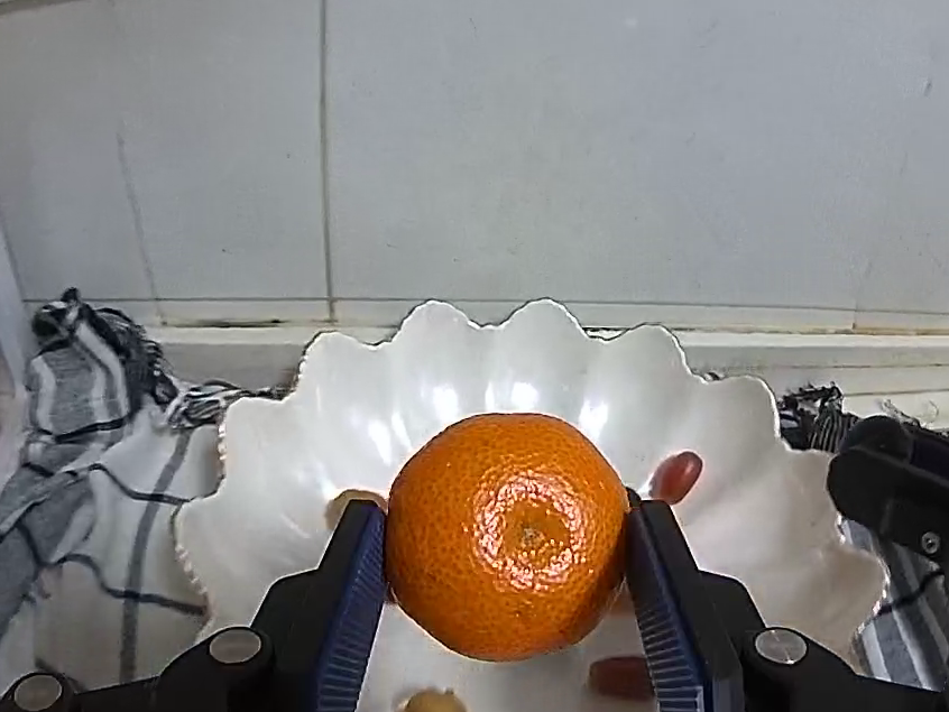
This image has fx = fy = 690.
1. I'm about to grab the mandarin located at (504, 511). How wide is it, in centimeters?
About 4.0 centimetres.
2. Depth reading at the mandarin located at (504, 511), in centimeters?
About 11.0 centimetres.
